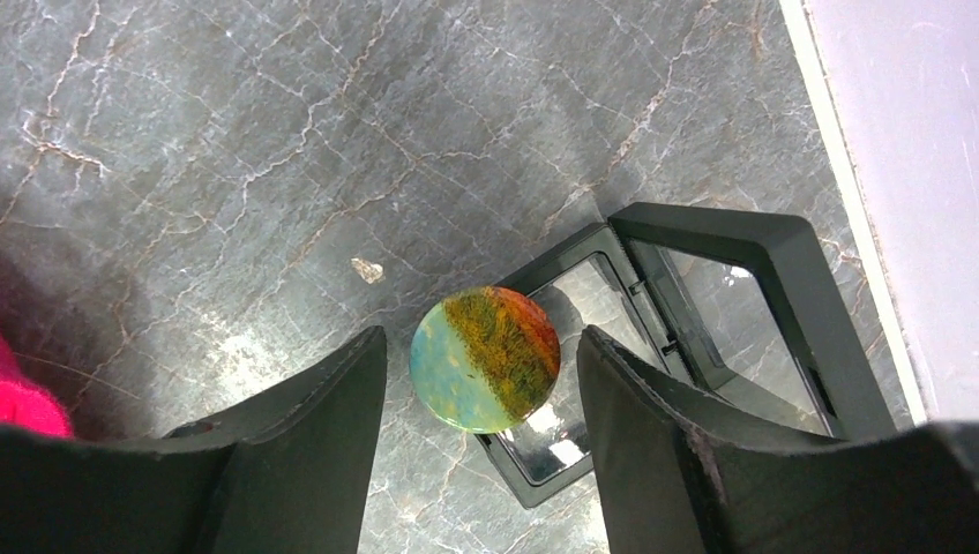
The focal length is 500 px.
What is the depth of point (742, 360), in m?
0.175
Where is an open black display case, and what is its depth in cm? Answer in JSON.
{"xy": [739, 266], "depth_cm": 9.8}
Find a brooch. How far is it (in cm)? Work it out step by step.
Position in the image: (485, 359)
Edges: (451, 426), (518, 293)
Apparent size = √((518 - 451)² + (426 - 293)²) = 149 px
Physical size ≈ 4.3 cm
Distance = focal length × physical size / apparent size = 500 × 4.3 / 149 = 14.4 cm
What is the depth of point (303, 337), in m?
0.151
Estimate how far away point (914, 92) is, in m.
0.167
